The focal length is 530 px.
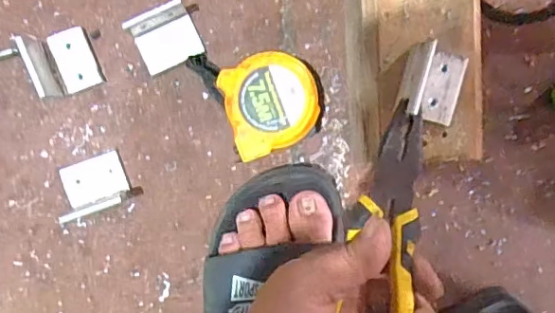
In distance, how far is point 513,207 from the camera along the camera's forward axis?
44.3 cm

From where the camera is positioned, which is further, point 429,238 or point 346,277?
point 429,238

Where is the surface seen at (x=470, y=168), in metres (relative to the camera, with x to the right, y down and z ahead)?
(0.159, 0.010, 0.438)

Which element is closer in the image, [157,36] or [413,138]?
[413,138]

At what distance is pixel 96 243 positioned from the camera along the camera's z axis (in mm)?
425

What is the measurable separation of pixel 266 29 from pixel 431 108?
150mm

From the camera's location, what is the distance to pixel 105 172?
415 mm

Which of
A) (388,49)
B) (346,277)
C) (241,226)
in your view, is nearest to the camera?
(346,277)

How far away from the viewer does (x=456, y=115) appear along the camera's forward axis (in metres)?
0.350

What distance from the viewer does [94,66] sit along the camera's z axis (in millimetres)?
414

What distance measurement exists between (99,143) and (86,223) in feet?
0.211

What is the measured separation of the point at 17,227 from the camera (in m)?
0.421

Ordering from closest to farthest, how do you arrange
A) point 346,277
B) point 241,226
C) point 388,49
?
point 346,277, point 388,49, point 241,226

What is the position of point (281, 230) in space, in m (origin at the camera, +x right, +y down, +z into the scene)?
(0.003, 0.055, 0.399)

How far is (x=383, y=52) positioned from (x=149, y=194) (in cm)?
21.2

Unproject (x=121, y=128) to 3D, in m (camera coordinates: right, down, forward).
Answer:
(-0.123, -0.022, 0.420)

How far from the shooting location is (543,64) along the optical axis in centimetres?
43.8

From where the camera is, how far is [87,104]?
0.416 meters

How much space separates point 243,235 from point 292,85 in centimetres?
11.7

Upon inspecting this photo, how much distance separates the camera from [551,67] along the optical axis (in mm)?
439

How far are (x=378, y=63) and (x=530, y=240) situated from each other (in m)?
0.219

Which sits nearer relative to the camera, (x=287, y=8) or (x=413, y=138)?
(x=413, y=138)

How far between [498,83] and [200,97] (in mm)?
242
